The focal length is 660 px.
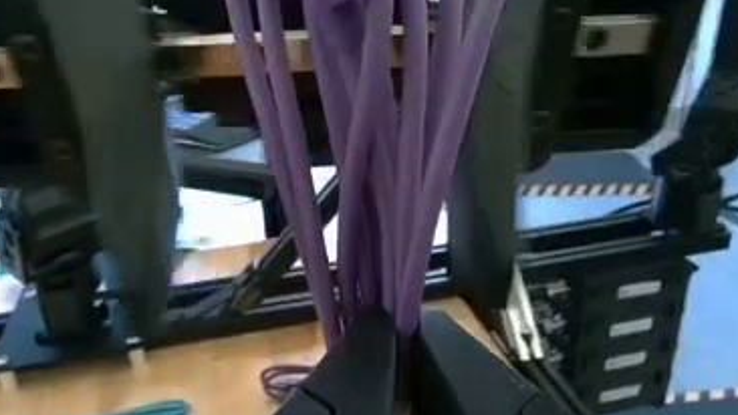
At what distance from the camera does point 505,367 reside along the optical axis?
0.270 feet

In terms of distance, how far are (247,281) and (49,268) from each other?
16.8 cm

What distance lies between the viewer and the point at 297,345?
0.57 meters

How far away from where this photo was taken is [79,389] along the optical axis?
1.717 ft

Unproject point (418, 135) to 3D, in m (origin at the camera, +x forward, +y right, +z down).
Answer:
(0.098, 0.007, -0.011)

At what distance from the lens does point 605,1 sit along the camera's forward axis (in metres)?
0.16

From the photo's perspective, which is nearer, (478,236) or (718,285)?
(478,236)

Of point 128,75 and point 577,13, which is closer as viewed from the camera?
point 128,75

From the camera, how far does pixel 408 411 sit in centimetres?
9.3

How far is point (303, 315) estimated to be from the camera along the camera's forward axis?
600mm

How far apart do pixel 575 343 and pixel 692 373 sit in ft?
4.39

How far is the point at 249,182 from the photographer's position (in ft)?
2.68

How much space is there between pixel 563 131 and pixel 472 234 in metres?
0.08

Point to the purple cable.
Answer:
(349, 93)

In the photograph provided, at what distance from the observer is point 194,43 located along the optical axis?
0.15 m

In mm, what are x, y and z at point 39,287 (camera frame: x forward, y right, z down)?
(530, -277, 67)

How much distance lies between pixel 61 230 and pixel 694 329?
195.5cm

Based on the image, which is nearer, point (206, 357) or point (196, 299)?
point (206, 357)
